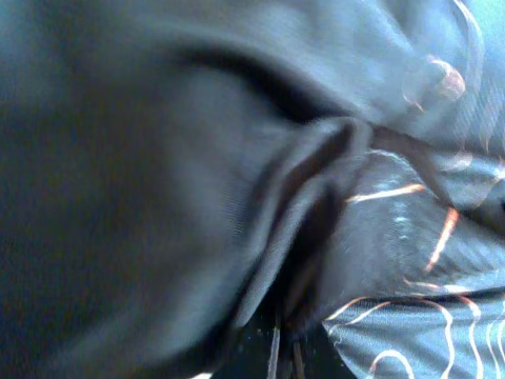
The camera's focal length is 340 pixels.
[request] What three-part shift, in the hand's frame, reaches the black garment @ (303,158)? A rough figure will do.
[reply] right by 1 centimetre / up by 4 centimetres / forward by 3 centimetres
